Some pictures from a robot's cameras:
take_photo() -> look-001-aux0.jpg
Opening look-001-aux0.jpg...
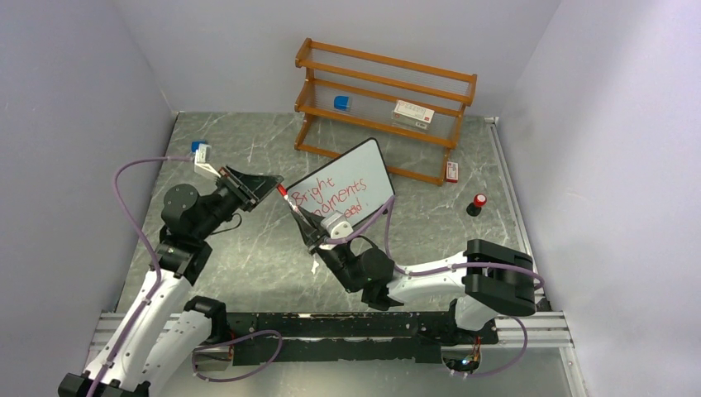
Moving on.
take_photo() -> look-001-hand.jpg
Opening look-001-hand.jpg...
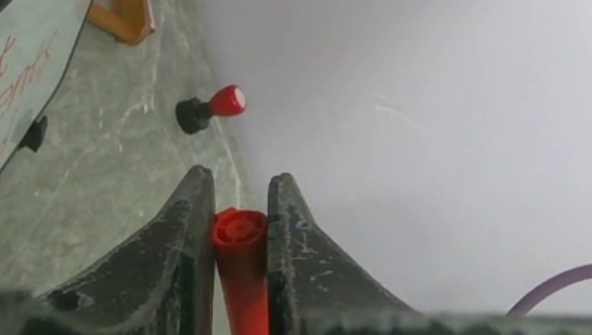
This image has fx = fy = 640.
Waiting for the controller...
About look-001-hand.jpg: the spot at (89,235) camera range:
550 mm
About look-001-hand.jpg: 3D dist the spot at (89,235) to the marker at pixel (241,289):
457 mm
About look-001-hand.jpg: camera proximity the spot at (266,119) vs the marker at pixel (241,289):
the marker at pixel (241,289)
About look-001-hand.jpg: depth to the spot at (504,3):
784 mm
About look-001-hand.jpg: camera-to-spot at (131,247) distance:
97 mm
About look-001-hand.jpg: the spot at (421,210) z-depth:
850 mm
